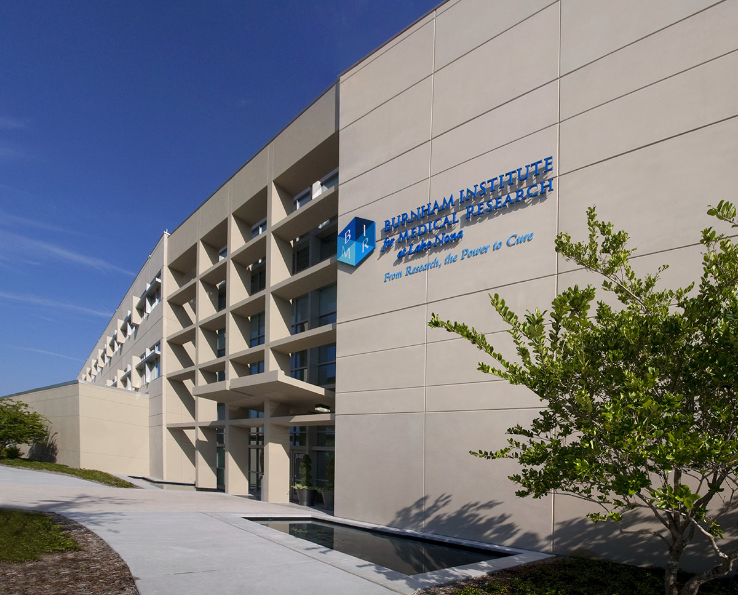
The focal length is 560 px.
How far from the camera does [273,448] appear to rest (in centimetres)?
2414

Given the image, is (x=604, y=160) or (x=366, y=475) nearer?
(x=604, y=160)

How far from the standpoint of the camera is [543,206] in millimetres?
14227

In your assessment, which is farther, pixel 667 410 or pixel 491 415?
pixel 491 415

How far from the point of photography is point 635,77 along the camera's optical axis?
1300 cm

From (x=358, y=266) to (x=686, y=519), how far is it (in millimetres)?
13472

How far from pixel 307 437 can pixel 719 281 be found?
21492 mm

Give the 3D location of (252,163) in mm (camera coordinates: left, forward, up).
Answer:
(5725, 27453, 6586)

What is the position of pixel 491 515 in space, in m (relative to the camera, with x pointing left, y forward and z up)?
(-3.08, 14.09, -5.51)

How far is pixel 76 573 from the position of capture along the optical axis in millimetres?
9047

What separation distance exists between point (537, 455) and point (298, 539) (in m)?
7.64

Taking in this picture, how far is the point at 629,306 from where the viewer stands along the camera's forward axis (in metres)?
7.79

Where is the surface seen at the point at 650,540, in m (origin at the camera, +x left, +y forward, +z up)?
(-5.70, 11.33, -4.92)

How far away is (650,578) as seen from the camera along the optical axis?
1016cm

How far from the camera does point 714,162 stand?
1152 centimetres

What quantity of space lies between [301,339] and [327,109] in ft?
30.2

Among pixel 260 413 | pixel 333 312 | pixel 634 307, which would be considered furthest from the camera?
pixel 260 413

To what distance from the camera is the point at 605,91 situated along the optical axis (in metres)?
13.5

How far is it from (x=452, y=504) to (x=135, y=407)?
99.5ft

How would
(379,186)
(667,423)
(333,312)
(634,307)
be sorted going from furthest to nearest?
1. (333,312)
2. (379,186)
3. (634,307)
4. (667,423)

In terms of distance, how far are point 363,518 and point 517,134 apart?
41.2 feet

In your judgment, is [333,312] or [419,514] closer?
[419,514]

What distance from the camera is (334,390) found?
23031 millimetres
